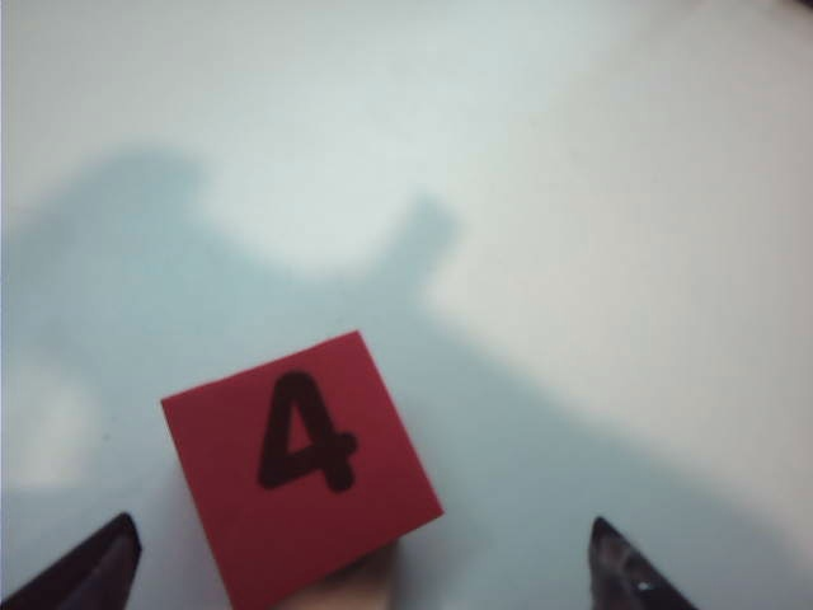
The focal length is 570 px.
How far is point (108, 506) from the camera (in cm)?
16.2
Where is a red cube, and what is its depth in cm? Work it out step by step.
Pixel: (306, 477)
Opposite edges: (199, 509), (405, 434)
Apparent size = sqrt((405 - 199)^2 + (509 - 434)^2) = 219 px
Actual size: about 4.8 cm
Depth = focal length * actual size / apparent size = 570 * 4.8 / 219 = 12.5 cm
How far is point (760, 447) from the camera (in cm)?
22.6
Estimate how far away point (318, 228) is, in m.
0.220
